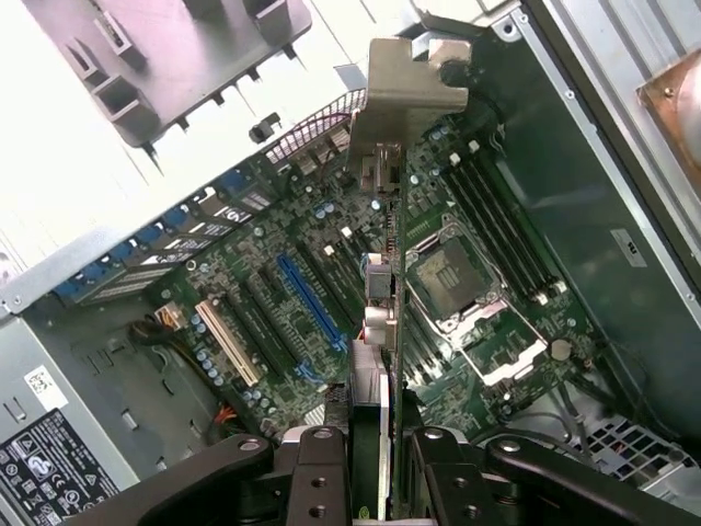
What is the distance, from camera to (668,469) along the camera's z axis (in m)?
0.331

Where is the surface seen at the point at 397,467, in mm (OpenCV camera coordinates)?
(13, 55, 118)

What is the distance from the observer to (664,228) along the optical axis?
0.810 feet

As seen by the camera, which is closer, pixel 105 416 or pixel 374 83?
pixel 374 83

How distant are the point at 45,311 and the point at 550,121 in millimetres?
333

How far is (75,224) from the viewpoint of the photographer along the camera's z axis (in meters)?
0.401

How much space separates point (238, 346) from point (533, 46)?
0.316 meters

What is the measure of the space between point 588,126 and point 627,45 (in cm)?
25.2

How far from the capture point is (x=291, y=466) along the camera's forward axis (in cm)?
9.9

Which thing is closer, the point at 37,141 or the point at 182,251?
the point at 182,251

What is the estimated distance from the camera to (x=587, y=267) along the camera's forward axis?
1.149ft

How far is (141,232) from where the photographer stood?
0.263 metres

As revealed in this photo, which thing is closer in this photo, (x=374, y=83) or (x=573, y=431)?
(x=374, y=83)

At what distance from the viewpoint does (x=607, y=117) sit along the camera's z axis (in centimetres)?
24.2

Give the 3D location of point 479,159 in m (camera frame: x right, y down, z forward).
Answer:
(0.116, -0.097, 0.385)

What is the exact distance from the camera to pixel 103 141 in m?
0.399

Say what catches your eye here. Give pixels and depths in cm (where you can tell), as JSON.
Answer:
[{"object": "motherboard", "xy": [481, 329], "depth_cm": 39.4}, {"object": "gpu", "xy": [381, 274]}]

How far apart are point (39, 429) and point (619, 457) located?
43.4 centimetres
